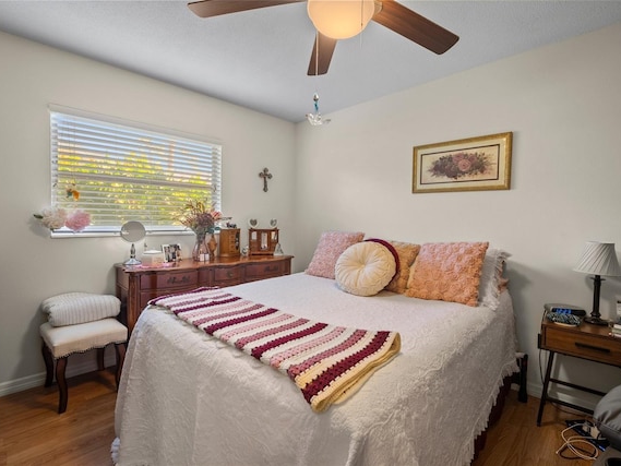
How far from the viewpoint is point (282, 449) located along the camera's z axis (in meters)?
0.95

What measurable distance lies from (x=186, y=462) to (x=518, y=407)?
213cm

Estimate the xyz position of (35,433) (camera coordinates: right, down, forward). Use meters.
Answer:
(-1.61, 1.18, 1.87)

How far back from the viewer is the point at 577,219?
2004 mm

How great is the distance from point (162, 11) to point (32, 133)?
4.44ft

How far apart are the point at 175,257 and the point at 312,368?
2.20m

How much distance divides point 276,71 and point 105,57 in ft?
4.33

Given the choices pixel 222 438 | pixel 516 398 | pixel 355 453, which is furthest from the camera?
pixel 516 398

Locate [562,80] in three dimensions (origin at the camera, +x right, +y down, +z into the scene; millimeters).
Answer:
(1743, -1055, 2051)

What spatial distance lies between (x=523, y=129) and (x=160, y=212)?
10.3 ft

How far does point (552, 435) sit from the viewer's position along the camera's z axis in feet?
5.84

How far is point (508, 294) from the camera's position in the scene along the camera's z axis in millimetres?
2171

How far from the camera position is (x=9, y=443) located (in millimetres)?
1785

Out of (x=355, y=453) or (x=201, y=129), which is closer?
(x=355, y=453)

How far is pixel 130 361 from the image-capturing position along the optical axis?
1700 millimetres

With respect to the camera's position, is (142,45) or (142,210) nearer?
(142,45)

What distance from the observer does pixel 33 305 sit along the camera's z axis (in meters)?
2.35

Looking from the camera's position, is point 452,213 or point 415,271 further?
point 452,213

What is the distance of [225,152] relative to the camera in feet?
11.0

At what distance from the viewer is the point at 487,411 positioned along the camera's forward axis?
1564 millimetres

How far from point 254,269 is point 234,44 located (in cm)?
190

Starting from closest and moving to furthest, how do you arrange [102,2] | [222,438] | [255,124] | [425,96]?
[222,438], [102,2], [425,96], [255,124]

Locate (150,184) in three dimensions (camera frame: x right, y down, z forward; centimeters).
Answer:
(-147, -44, 290)
